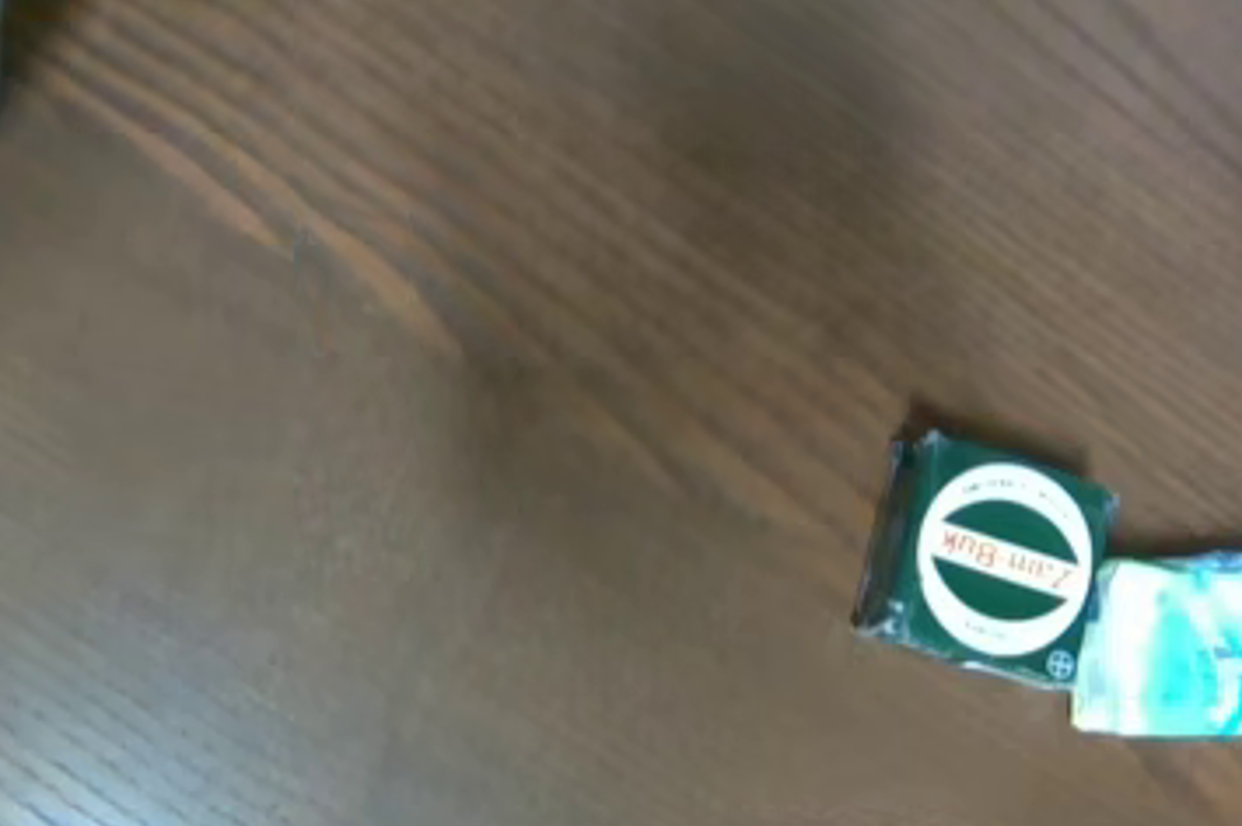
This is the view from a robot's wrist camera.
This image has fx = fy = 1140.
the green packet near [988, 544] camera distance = 13.0 in
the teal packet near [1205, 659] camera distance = 13.1 in
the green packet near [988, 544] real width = 2.5 in
